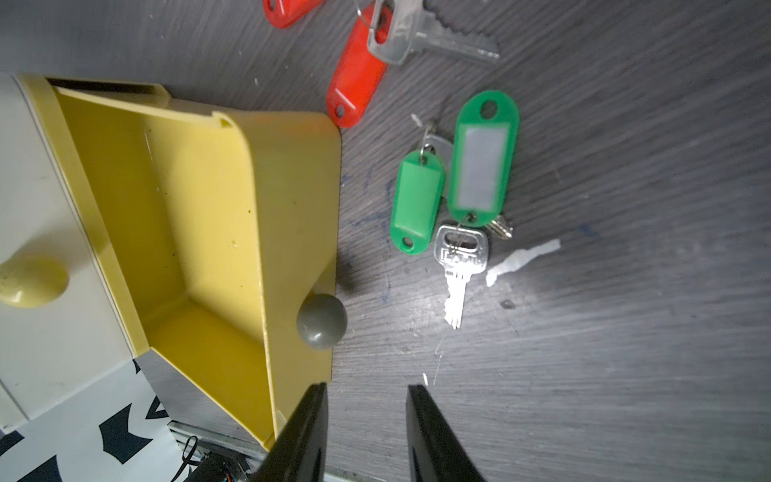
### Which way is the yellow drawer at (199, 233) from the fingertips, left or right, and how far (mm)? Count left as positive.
161

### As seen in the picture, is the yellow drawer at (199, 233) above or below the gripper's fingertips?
above

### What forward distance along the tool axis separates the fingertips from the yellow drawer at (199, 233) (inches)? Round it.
6

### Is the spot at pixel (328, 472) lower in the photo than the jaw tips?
yes

